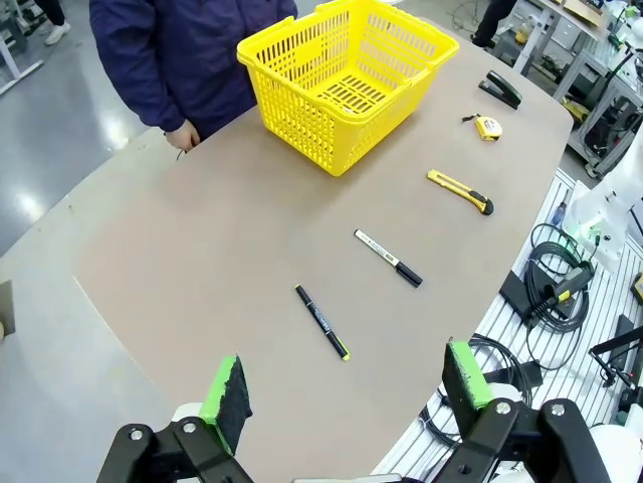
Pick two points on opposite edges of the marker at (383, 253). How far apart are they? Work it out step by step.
Actual span ≈ 13.7 cm
Edge pixels: (356, 230), (420, 284)
Span in the image = √((420 − 356)² + (284 − 230)²) = 84 px
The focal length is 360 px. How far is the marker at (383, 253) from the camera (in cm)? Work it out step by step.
Distance from the camera = focal length × actual span / span in the image = 360 × 13.7 / 84 = 58.7 cm
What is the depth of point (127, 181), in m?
1.64
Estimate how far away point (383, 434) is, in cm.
46.5
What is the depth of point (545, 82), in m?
2.46
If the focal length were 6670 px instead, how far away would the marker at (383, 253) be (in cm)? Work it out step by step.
Distance from the camera = focal length × actual span / span in the image = 6670 × 13.7 / 84 = 1087.8 cm
